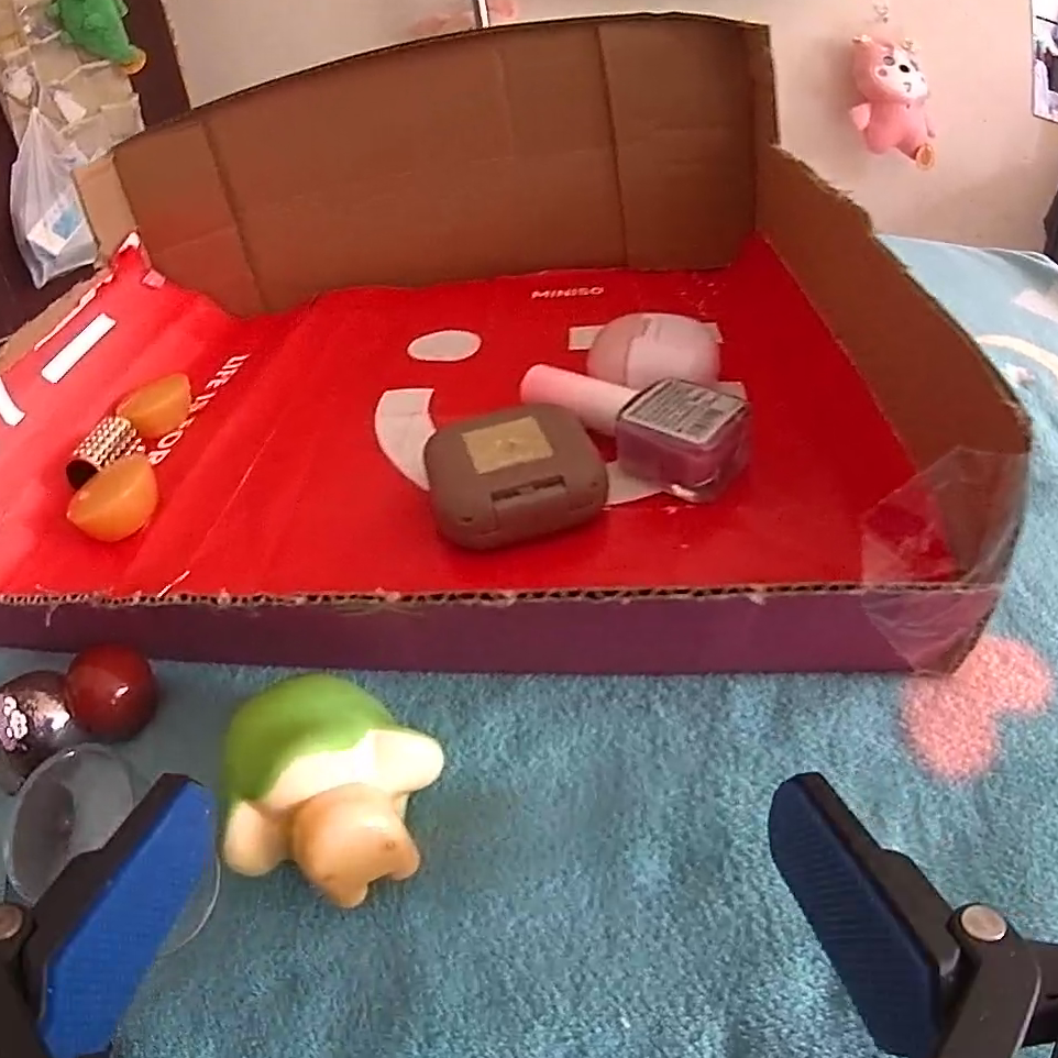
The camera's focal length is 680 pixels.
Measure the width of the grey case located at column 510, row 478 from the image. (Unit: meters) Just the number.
0.048
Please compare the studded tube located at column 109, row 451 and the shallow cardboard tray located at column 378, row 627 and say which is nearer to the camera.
shallow cardboard tray
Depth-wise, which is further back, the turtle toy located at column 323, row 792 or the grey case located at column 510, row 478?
grey case
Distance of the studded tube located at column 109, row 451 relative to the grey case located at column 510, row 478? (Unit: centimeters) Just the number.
17.2
